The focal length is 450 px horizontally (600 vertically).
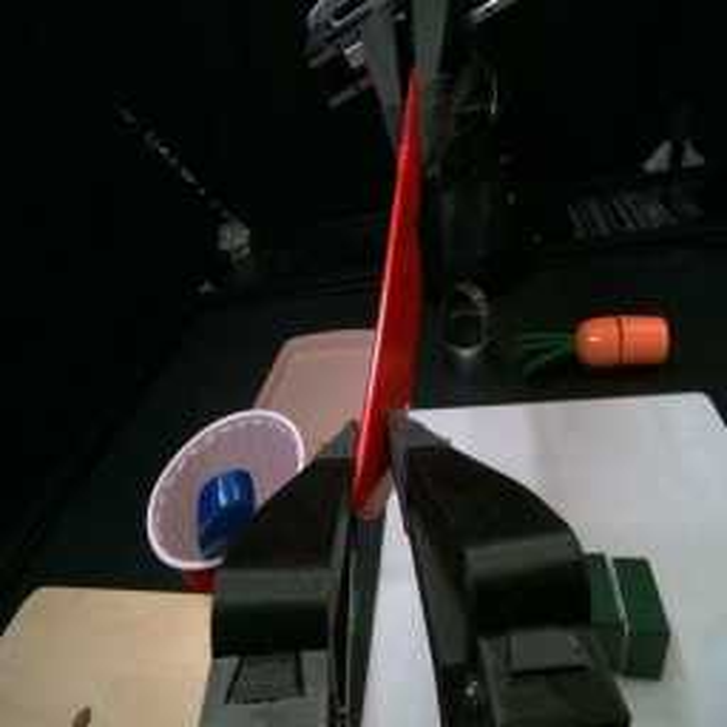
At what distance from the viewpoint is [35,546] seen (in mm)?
412

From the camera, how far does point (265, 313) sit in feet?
2.054

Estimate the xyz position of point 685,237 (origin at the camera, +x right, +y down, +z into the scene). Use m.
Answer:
(0.381, -0.115, 0.522)

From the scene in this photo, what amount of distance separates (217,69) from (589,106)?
544mm

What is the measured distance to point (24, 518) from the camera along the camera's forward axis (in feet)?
1.410

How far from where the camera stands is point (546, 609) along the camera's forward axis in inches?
2.79

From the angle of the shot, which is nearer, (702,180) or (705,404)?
(705,404)

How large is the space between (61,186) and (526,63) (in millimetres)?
591

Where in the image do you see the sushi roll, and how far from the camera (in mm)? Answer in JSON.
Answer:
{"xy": [634, 611], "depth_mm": 238}

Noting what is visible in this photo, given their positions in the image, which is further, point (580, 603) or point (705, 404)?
point (705, 404)

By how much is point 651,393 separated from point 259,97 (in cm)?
60.1

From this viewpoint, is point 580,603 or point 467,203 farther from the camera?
point 467,203

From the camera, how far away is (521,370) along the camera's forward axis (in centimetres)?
44.6

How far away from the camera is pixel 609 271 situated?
53.1 centimetres

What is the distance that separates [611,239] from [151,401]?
0.580m

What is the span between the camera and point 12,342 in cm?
43.1

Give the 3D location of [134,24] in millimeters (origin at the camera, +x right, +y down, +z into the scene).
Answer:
(-299, -336, 575)

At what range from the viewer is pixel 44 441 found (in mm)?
456
